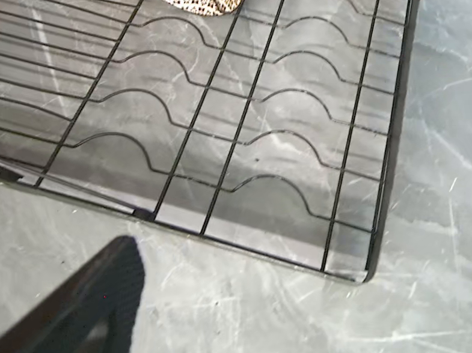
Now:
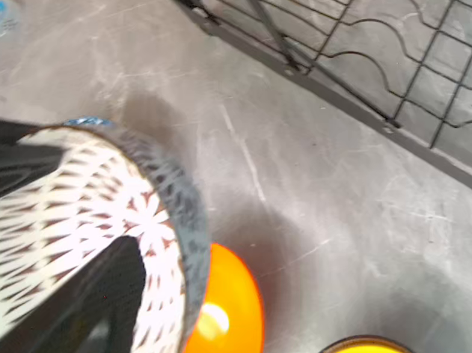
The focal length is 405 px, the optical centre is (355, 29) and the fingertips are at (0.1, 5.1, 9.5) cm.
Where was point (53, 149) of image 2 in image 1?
out of view
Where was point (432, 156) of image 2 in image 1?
[202, 238]
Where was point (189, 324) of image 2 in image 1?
out of view
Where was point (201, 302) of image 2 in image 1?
out of view
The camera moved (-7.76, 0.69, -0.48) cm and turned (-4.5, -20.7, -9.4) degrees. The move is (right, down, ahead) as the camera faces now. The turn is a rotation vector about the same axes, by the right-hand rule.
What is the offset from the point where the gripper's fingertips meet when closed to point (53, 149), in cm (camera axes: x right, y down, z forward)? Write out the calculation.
In image 1: out of view, so can't triangulate
Estimated depth ≈ 18.3 cm
Right of the camera ≈ -13.7 cm
Down from the camera ≈ 5.1 cm
From the fingertips = (right, down, depth) − fingertips = (-13.7, 5.1, 18.3) − (0.1, 5.1, 9.5) = (-13.8, 0.0, 8.8) cm
Between the fingers? no
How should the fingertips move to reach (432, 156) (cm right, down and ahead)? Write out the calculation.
In image 1: (202, 238)
Lens distortion: small
With the camera's turn undone = (202, 238) rotated by (4.5, 20.7, 9.4) degrees = (331, 172)
Disparity in x = 331 − 432 = -101 px
Pixels from centre = 331 − 355 = -24 px
Depth = (focal length × move right − pixels from centre × move ahead) / disparity = (405 × (-7.76) − (-24) × (-0.48)) / (-101) = (-3142.8 − 11.52) / (-101) = -3154.32 / (-101) = 31.2 cm
Right of the camera ≈ 5.9 cm
Down from the camera ≈ 9.2 cm
From the fingertips = (right, down, depth) − fingertips = (5.9, 9.2, 31.2) − (0.1, 5.1, 9.5) = (5.8, 4.1, 21.7) cm
Between the fingers? no
